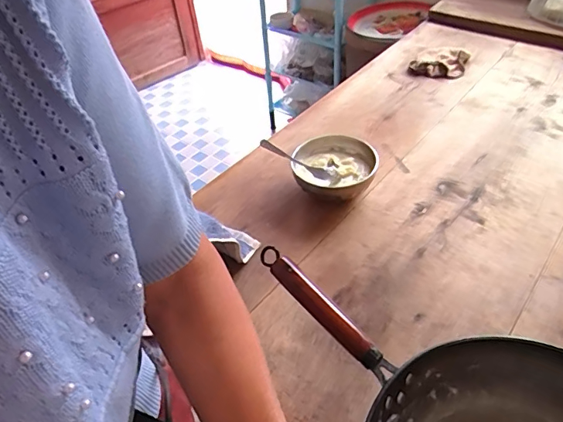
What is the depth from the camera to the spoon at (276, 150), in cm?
82.4
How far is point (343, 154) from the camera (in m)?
0.819
